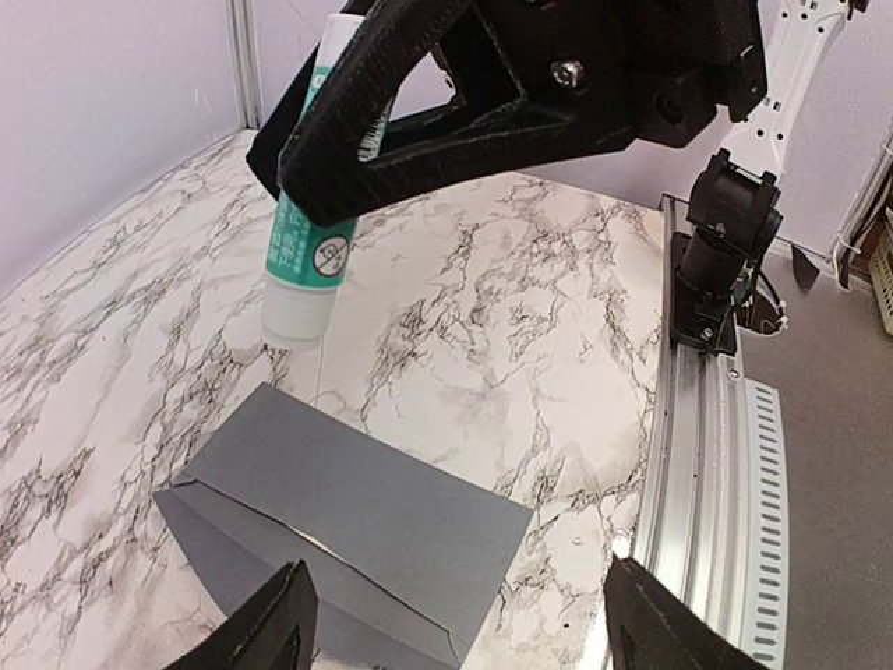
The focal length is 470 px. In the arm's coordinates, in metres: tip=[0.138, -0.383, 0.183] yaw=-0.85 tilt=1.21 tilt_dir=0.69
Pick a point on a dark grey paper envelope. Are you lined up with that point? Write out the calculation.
Dark grey paper envelope: at (408, 547)
Spot straight below the gripper: (437, 666)
Offset right in the image ≈ -0.018 m
Offset up in the image ≈ 0.070 m
Image right, in the arm's axes = (cos(yaw), sin(yaw)) = (cos(-0.85), sin(-0.85)) = (0.660, -0.751)
Image up, in the arm's axes = (-sin(yaw), cos(yaw)) = (0.751, 0.660)
Move = offset right × image right + offset up × image up = -0.018 × (0.660, -0.751) + 0.070 × (0.751, 0.660) = (0.041, 0.060) m
Target = tip + move = (0.138, -0.383) + (0.041, 0.060) = (0.179, -0.323) m
Distance to move = √(0.041² + 0.060²) = 0.073 m
Lined up (within 0.02 m)? 0.073 ≥ 0.02, so no
